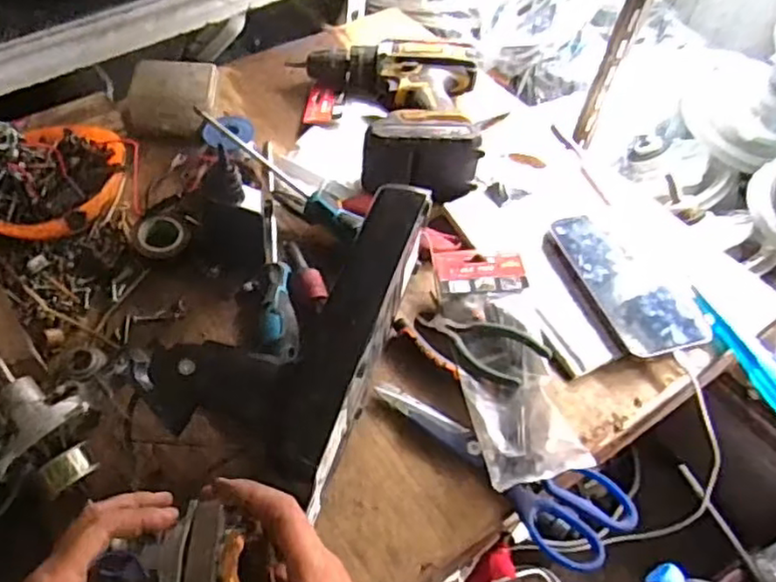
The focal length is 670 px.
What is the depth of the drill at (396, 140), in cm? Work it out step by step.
Edges: (301, 121), (470, 121)
Real size parallel to the image plane: about 18.3 cm
Apparent size = 470 - 301 = 169 px
Depth = focal length * real size / apparent size = 670 * 18.3 / 169 = 72.6 cm
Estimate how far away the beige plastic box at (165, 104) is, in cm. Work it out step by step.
Edges: (124, 100), (215, 100)
Real size parallel to the image plane: about 10.1 cm
Apparent size = 215 - 124 = 91 px
Depth = focal length * real size / apparent size = 670 * 10.1 / 91 = 74.4 cm
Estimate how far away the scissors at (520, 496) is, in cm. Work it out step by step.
Edges: (378, 386), (594, 571)
Real size parallel to the image plane: about 21.8 cm
Apparent size = sqrt((594 - 378)^2 + (571 - 386)^2) = 284 px
Depth = focal length * real size / apparent size = 670 * 21.8 / 284 = 51.4 cm
